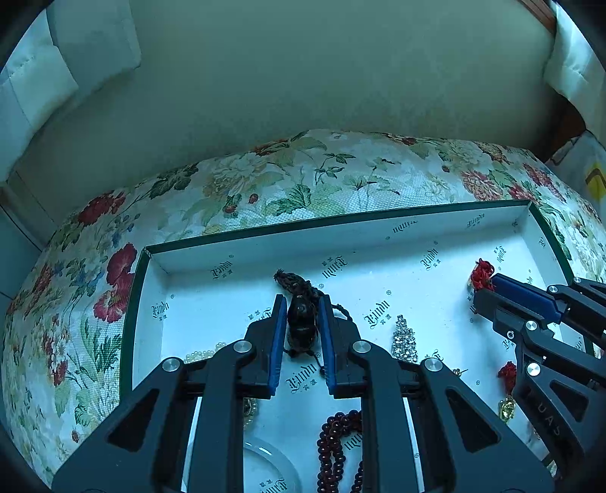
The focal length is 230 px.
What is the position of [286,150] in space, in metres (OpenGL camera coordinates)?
(-0.018, 0.106, -0.247)

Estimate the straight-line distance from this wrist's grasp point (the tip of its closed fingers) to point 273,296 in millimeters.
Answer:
25

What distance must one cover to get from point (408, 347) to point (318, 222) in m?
0.093

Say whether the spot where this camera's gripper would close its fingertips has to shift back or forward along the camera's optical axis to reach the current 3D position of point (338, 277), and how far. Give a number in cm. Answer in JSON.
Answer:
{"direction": "forward", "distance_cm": 2.1}

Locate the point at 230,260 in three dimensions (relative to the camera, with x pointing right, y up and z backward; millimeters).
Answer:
(-48, -10, -150)

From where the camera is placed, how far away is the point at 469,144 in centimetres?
28.6

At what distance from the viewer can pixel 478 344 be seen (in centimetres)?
11.4

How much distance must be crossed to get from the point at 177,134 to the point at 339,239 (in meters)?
0.292

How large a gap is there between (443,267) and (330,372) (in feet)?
0.407

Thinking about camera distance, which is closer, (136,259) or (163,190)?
(136,259)

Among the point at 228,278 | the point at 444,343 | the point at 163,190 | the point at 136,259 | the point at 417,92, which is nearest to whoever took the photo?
the point at 444,343

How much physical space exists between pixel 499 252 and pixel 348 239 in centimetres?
14.3

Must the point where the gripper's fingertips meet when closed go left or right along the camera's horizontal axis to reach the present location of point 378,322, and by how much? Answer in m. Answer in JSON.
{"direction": "right", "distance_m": 0.047}

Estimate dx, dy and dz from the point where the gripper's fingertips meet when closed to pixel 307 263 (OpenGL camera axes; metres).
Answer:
(0.003, 0.022, -0.027)

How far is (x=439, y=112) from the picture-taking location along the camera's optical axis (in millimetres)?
316

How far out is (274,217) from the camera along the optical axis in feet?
0.621

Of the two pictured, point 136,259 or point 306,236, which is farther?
point 136,259

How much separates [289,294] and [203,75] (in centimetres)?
29.2

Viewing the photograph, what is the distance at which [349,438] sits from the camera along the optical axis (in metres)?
0.094

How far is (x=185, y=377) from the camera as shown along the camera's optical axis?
0.065 metres

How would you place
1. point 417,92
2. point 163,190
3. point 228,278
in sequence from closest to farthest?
point 228,278 → point 163,190 → point 417,92

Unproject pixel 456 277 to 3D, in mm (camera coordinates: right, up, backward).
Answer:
(112, -23, -143)

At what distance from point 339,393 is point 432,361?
0.035 metres

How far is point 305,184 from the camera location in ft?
0.687

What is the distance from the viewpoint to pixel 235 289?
151mm

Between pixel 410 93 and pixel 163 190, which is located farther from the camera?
pixel 410 93

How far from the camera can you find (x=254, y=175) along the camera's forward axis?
229mm
